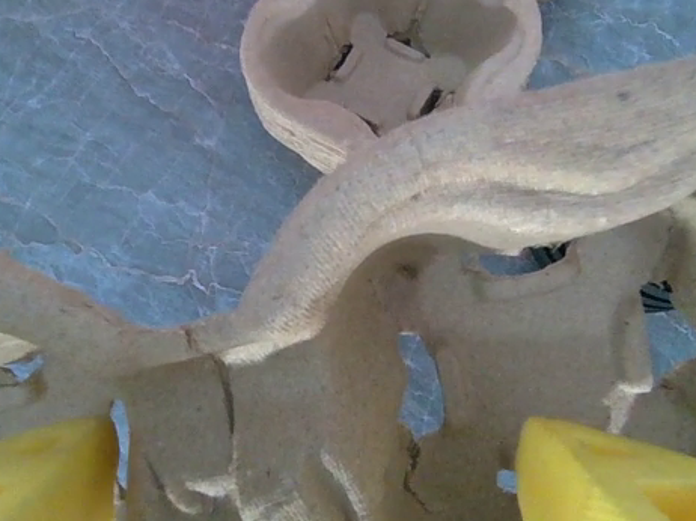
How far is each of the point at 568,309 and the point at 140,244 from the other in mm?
220

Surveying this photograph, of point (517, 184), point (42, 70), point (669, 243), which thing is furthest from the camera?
point (42, 70)

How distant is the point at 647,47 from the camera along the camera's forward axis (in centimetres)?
30.0

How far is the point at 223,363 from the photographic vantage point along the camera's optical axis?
0.270 feet

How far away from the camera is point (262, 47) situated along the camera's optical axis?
0.219m

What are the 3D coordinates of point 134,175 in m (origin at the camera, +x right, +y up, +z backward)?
(-0.104, 0.042, -0.280)

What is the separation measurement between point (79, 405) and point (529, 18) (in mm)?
208

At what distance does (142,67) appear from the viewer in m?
0.292

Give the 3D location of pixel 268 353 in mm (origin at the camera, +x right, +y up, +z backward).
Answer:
(-11, -13, -81)

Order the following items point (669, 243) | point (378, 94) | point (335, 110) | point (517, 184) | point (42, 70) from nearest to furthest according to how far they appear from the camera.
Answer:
point (517, 184), point (669, 243), point (335, 110), point (378, 94), point (42, 70)

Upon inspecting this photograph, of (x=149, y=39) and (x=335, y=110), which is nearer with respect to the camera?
(x=335, y=110)

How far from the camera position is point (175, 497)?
0.083m

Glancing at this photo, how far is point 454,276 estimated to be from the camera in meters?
0.100

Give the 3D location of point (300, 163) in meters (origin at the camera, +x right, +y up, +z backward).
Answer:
(-0.023, 0.047, -0.283)

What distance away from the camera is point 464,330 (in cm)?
10.2

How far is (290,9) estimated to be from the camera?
0.734ft

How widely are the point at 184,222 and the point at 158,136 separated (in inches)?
1.84

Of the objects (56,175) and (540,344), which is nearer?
(540,344)

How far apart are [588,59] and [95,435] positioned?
0.967 ft

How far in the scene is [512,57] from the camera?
21.9 cm

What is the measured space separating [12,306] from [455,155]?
57 mm

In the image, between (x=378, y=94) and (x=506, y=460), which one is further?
(x=378, y=94)

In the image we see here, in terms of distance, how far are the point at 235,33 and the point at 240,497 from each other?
265 millimetres
